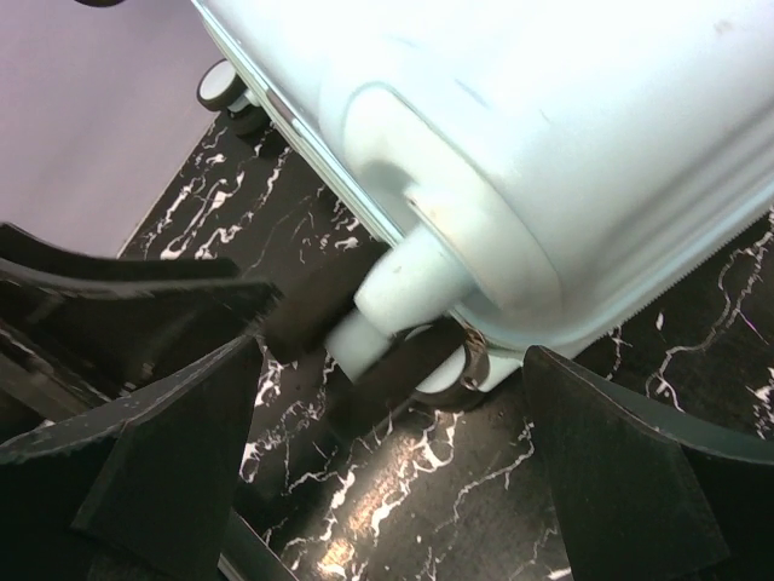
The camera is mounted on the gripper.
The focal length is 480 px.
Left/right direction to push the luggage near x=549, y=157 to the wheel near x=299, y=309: left.
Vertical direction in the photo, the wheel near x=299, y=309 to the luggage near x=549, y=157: up.
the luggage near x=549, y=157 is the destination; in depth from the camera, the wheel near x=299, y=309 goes closer
